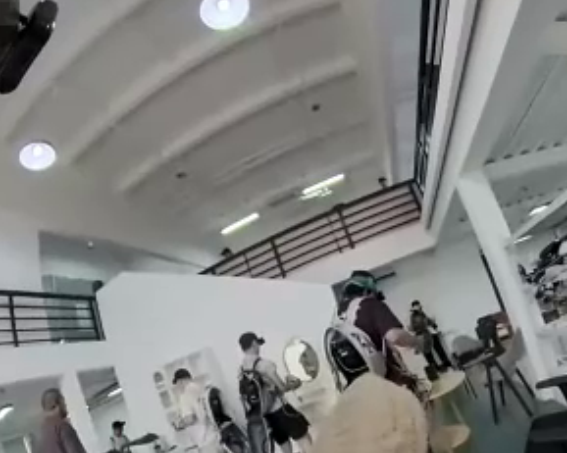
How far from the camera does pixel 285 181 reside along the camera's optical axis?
8.634 m

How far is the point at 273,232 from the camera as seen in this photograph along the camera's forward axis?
30.970 feet

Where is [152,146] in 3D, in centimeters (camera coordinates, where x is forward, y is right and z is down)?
(646.7, -264.6, -167.3)

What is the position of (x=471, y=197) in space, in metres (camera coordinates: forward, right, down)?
(2.503, 1.697, -0.382)

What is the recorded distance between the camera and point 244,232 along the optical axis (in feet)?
31.158

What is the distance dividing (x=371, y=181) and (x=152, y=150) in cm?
571.0

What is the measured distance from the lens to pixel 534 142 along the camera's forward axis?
8.779ft

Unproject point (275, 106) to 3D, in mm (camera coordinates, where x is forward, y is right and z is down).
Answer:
(6428, -233, -2404)

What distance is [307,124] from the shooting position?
23.081ft

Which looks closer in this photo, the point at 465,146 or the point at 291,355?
the point at 465,146

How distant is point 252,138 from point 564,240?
6409 mm

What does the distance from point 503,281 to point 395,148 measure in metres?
4.954

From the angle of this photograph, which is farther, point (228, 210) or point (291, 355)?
point (228, 210)

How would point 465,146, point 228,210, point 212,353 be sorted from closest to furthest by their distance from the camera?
point 465,146, point 212,353, point 228,210

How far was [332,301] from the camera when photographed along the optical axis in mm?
3654

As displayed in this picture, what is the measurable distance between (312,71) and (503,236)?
490.3 centimetres

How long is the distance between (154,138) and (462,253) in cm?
653.6

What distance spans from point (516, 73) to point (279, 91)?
5.160 metres

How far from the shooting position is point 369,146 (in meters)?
8.066

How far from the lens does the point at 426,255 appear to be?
18.334 ft

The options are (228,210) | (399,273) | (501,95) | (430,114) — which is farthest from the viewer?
(228,210)

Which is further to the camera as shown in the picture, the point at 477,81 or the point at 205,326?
the point at 205,326

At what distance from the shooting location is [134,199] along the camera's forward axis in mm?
7479
